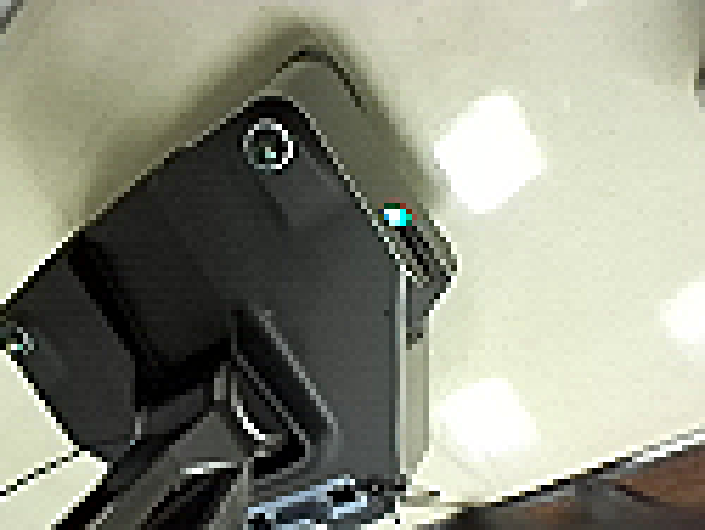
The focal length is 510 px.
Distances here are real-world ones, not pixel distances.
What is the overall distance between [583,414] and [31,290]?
37.17 inches

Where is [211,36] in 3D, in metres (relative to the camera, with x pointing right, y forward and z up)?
(-0.222, 0.794, 0.361)

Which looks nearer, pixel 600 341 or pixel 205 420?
pixel 205 420

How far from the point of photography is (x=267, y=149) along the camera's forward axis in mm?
551

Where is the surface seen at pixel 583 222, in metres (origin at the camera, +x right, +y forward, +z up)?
(0.357, 0.804, 0.066)

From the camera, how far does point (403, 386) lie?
0.60 m

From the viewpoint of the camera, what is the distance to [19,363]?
0.79 metres

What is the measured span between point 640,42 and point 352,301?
1.730ft

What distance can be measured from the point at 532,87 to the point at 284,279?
0.46 metres

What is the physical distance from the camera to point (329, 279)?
581 mm

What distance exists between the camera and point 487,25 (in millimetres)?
720

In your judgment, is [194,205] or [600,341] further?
[600,341]

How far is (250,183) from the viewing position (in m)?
0.57

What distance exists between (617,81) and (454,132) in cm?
22.8

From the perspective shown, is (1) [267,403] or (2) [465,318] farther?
(2) [465,318]

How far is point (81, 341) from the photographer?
738 mm

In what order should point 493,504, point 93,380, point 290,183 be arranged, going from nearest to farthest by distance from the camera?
point 290,183 < point 93,380 < point 493,504

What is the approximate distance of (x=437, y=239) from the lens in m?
0.65

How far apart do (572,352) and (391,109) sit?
51.3cm

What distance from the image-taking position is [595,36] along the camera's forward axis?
2.313 feet

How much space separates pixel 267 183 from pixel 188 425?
28.6 cm

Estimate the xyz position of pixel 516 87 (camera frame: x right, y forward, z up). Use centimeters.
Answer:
(23.5, 74.5, 25.7)

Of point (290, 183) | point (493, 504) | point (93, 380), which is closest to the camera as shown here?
point (290, 183)
